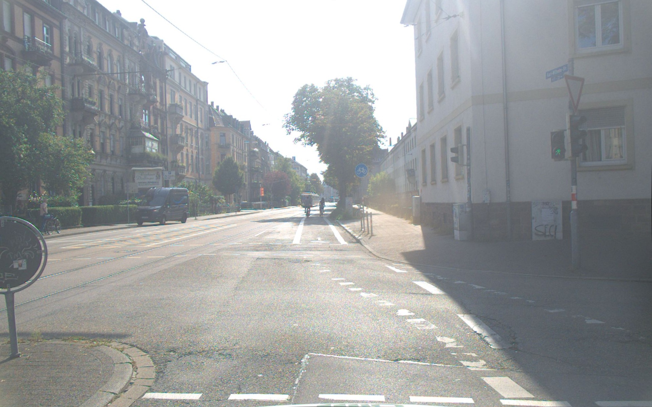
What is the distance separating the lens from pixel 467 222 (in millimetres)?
16843

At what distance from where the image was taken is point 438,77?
21752 millimetres

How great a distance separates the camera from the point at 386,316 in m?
6.92

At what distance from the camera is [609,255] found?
12.2m

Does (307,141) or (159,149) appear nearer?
(307,141)

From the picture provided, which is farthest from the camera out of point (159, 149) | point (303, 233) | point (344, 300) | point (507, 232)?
point (159, 149)

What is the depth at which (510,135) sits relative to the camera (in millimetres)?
15956

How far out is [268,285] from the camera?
948 centimetres

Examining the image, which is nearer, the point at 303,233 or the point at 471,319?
the point at 471,319

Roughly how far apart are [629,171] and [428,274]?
747 centimetres

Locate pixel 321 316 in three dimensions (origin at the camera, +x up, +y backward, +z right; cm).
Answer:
(-142, -699, -13)

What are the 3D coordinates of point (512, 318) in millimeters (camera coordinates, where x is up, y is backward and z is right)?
(-1381, -6678, 2206)

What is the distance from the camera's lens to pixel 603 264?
37.5ft

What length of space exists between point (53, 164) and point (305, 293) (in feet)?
87.6

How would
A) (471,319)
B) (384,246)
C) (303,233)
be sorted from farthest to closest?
1. (303,233)
2. (384,246)
3. (471,319)

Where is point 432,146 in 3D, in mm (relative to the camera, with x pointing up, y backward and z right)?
(2263, -24322, 4474)

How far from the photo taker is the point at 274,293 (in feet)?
28.7

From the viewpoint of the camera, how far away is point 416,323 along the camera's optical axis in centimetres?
645

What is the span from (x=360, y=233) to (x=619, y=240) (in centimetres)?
1101

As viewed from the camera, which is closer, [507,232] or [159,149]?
[507,232]

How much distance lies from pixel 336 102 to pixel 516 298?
1526 inches

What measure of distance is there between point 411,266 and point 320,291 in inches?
160

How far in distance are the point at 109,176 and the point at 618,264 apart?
4884 cm
